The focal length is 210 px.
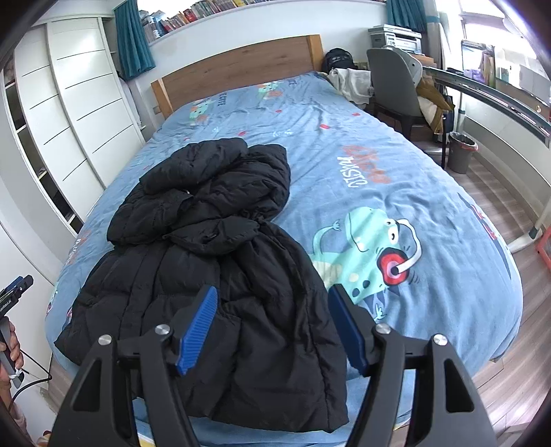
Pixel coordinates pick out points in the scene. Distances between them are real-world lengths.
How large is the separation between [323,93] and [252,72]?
2.344ft

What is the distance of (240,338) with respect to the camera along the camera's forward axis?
240 mm

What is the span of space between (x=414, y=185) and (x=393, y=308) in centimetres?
30.6

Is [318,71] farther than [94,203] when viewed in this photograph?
Yes

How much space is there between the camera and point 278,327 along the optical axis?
0.246m

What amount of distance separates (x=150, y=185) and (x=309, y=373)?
474 millimetres

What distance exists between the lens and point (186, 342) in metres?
0.068

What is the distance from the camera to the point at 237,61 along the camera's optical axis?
1.366m

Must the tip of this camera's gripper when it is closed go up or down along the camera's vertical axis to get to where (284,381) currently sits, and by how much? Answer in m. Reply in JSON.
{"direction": "down", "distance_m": 0.113}

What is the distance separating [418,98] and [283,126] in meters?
0.911

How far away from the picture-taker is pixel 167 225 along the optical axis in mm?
366

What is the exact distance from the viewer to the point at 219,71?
141.9cm

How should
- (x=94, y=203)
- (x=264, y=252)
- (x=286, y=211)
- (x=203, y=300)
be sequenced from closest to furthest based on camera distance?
(x=203, y=300)
(x=264, y=252)
(x=286, y=211)
(x=94, y=203)

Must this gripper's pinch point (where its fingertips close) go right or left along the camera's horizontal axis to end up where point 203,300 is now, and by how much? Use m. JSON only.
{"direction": "left", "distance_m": 0.036}

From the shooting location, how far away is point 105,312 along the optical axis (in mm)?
274

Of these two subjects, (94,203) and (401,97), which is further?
(94,203)

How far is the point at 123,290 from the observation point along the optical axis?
306 mm

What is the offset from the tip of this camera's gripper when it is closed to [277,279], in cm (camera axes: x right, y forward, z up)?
(0.5, 15.3, -2.7)

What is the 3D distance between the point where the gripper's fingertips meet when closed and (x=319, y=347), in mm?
133

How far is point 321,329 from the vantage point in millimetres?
225

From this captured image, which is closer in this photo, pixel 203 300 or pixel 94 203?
pixel 203 300

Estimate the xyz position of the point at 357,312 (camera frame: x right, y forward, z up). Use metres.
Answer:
(0.038, 0.084, -0.036)

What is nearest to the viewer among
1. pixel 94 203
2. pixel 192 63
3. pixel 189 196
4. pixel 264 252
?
pixel 264 252

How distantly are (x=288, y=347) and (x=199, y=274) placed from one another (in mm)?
164

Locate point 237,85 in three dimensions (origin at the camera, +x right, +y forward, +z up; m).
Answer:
(-0.308, 1.525, 1.292)

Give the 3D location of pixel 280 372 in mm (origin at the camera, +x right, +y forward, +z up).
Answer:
(8, 184, -146)

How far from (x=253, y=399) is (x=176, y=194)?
0.378 metres
